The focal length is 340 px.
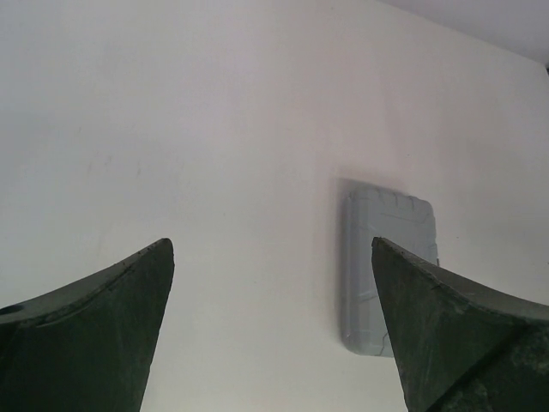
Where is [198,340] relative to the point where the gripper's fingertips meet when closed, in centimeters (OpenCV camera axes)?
(-7.7, 11.6, 18.4)

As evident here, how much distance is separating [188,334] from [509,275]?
19.03 inches

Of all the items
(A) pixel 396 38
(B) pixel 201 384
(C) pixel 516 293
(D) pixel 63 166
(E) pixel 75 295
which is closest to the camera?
(E) pixel 75 295

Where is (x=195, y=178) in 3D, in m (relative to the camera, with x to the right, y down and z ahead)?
(-0.096, -0.032, 0.390)

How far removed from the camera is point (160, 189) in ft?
1.220

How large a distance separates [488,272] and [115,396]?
547mm

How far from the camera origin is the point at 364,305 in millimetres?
378

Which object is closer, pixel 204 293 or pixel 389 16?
pixel 204 293

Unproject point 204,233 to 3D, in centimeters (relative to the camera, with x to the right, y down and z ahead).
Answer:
(-8.1, 2.9, 37.2)

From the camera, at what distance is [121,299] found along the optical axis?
9.9 cm

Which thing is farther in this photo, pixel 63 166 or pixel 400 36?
pixel 400 36

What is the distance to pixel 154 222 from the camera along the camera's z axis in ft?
1.172

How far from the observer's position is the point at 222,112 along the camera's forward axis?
0.434 metres

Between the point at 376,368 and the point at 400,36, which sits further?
the point at 400,36

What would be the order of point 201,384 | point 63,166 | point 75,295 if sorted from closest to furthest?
point 75,295, point 201,384, point 63,166

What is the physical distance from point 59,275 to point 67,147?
0.446ft

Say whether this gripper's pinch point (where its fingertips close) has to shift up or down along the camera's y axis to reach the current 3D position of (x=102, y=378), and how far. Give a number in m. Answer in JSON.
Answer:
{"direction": "down", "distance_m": 0.028}

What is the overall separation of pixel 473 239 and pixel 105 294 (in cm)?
54.9

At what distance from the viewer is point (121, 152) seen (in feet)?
1.217

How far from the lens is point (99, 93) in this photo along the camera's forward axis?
38.6 centimetres

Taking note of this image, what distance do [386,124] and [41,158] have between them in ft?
1.532

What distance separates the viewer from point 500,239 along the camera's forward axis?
1.746 feet

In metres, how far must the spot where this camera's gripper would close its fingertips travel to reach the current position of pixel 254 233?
0.244

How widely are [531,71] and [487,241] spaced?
1.660 ft

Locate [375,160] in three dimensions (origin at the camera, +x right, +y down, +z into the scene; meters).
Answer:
(0.146, -0.069, 0.497)

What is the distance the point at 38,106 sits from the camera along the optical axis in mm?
357

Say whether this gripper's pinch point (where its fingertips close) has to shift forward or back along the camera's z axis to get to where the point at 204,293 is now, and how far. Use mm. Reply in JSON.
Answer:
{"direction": "forward", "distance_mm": 201}
